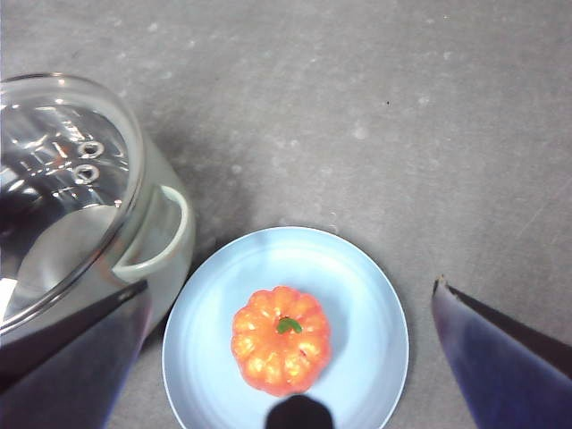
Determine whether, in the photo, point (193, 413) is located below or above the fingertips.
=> below
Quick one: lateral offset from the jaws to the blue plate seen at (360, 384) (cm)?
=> 5.5 to the right
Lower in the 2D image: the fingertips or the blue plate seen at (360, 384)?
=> the blue plate seen at (360, 384)
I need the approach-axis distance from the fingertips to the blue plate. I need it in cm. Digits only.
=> 13.8
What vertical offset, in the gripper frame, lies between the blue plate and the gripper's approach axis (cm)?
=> 17.4 down
